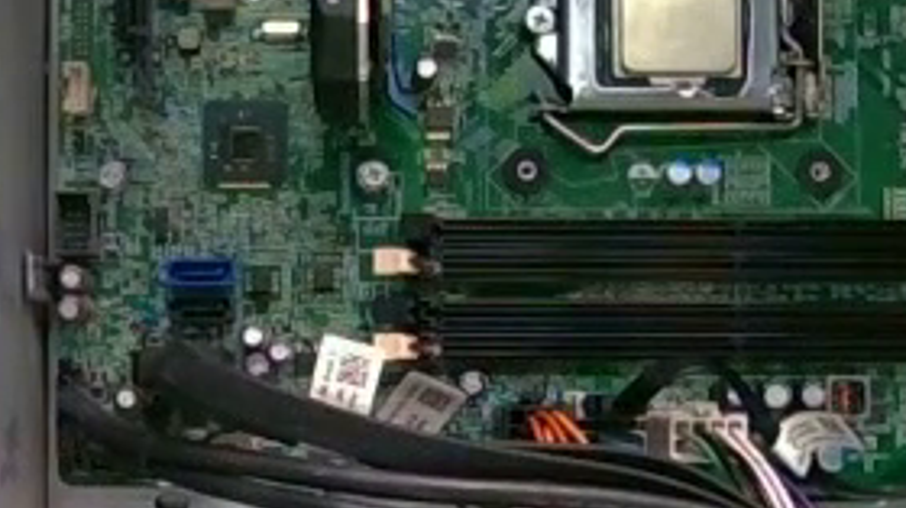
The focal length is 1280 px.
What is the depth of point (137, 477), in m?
0.324
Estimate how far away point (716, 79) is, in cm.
32.4
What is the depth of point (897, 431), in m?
0.328
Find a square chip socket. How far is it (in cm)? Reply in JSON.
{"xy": [684, 30], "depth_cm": 32.3}
